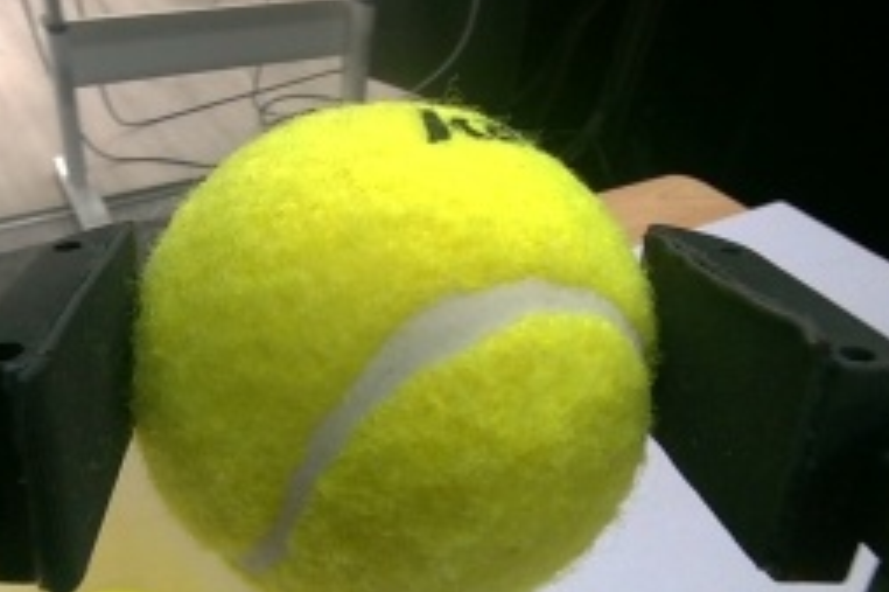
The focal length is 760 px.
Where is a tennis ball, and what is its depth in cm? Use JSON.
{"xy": [393, 334], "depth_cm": 6.6}
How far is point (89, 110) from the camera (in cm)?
218.3
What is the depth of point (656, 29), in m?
1.471
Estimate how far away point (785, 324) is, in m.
0.077
